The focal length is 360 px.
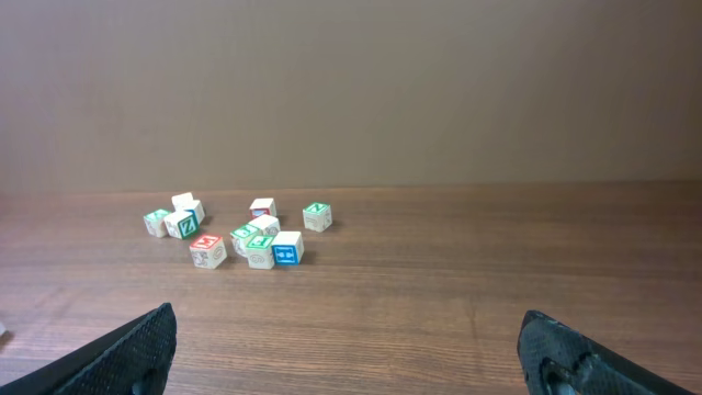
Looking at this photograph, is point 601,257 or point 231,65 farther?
point 231,65

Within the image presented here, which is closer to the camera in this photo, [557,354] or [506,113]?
[557,354]

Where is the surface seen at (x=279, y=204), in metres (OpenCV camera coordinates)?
(-0.114, 0.013, 0.595)

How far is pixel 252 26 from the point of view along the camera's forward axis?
538 millimetres

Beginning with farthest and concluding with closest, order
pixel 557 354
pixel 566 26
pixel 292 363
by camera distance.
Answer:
pixel 566 26, pixel 292 363, pixel 557 354

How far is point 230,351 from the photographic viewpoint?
0.325 meters

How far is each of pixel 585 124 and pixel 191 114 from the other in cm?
64.6

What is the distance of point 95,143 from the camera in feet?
2.181

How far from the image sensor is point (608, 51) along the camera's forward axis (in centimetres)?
49.9

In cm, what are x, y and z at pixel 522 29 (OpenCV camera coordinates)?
(24.8, -23.7, 49.9)

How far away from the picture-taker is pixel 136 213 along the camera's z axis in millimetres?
606

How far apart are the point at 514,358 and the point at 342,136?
0.415 meters

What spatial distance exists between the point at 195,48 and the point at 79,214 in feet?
1.170

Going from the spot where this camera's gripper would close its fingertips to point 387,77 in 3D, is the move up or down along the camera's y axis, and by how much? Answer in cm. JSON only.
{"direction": "up", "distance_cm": 22.0}

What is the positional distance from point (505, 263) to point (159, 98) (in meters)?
0.597

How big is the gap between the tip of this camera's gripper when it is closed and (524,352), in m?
0.047

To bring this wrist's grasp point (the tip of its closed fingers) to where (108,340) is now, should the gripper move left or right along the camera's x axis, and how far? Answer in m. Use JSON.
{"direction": "left", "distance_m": 0.048}

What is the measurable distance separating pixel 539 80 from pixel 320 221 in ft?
1.265

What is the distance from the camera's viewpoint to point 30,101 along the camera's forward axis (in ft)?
2.099

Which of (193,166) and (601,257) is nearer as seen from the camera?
(601,257)

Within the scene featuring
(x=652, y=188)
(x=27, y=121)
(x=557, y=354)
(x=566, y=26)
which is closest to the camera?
(x=557, y=354)

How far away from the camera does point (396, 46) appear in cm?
52.8

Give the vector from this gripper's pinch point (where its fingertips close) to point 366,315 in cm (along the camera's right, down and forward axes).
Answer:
(2.0, 8.3, 25.9)

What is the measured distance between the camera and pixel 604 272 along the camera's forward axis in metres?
0.382

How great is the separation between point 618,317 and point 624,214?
224 mm

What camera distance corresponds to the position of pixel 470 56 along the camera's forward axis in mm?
523

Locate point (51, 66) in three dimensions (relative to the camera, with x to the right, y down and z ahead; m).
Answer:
(-0.509, -0.224, 0.604)
